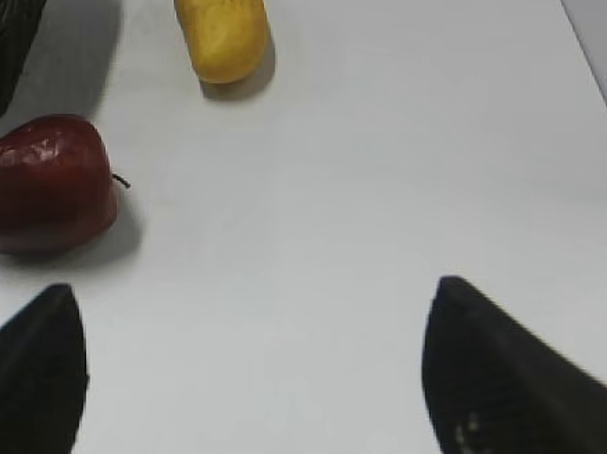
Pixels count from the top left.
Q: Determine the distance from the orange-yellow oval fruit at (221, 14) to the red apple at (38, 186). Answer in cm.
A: 18 cm.
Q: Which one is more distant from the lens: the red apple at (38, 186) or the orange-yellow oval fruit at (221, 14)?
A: The orange-yellow oval fruit.
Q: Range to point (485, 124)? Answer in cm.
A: 46 cm.
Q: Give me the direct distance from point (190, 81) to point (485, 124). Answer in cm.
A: 20 cm.
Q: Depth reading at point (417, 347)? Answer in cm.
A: 36 cm.
